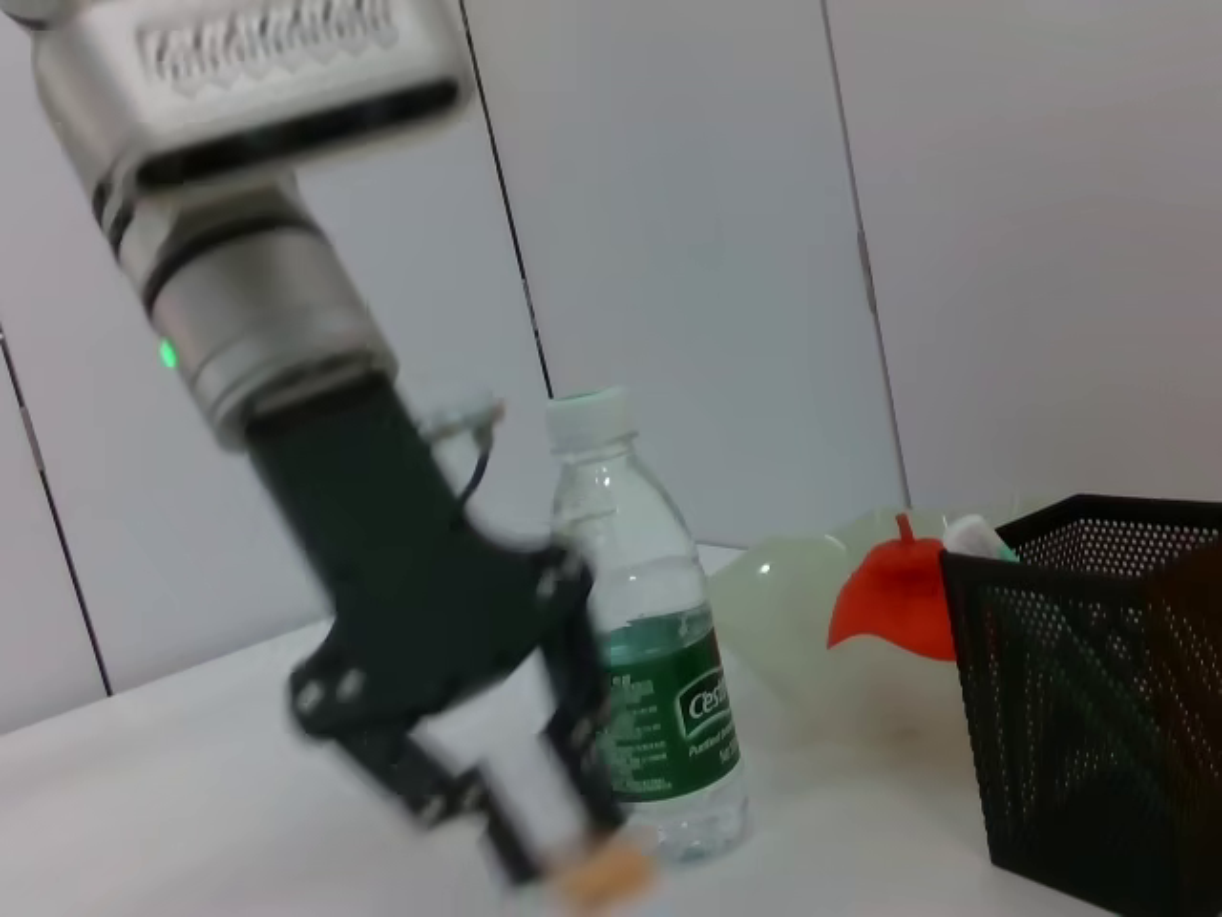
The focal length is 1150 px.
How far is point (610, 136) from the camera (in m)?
0.857
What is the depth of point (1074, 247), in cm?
57.8
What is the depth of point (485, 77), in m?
0.968
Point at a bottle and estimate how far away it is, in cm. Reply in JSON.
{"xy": [669, 746], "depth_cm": 42.1}
